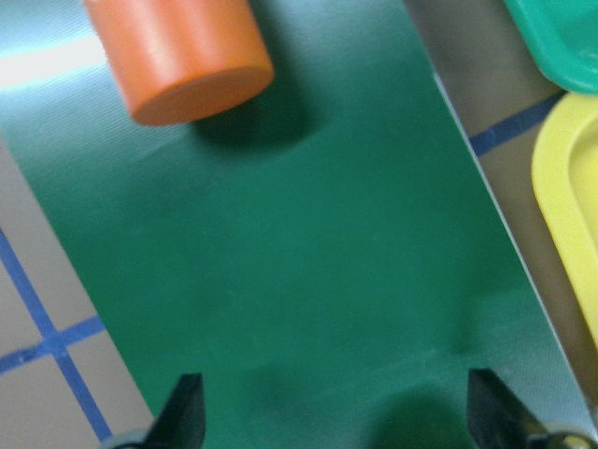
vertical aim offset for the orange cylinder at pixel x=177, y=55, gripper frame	Up by 10.5 centimeters
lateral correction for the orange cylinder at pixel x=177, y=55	Left
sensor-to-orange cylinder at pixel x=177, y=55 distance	11.0 centimeters
